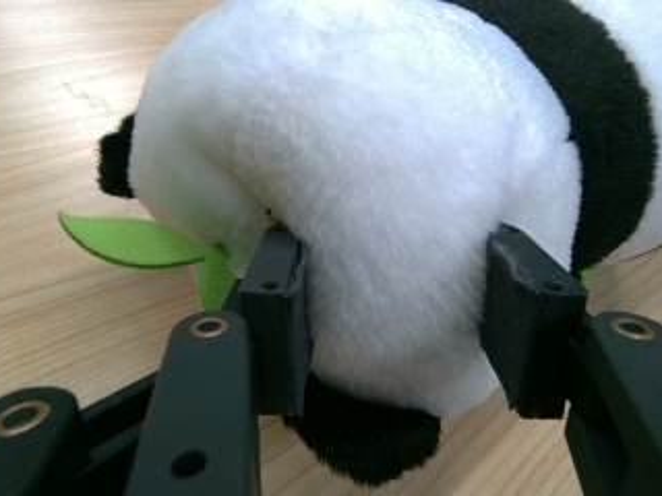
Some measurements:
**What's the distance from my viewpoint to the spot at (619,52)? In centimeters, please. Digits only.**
12

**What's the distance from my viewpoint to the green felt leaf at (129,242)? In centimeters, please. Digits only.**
12

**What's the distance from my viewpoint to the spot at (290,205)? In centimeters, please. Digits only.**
9

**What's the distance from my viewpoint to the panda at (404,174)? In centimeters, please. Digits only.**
9

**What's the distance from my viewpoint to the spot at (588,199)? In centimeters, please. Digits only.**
12

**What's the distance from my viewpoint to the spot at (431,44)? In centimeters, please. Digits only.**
10

